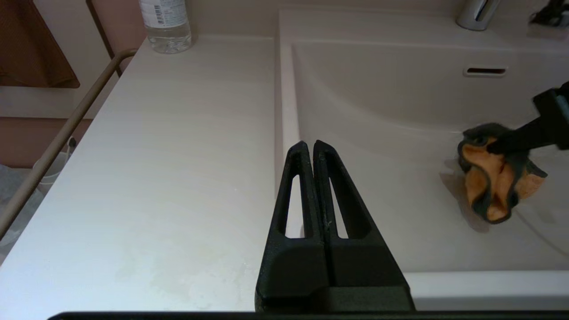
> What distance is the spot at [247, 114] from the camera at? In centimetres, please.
38.7 cm.
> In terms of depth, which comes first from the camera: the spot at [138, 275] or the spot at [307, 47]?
The spot at [138, 275] is in front.
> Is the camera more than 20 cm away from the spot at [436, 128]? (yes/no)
yes
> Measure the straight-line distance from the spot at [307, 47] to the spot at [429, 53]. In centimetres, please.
My estimate is 17.7 cm.
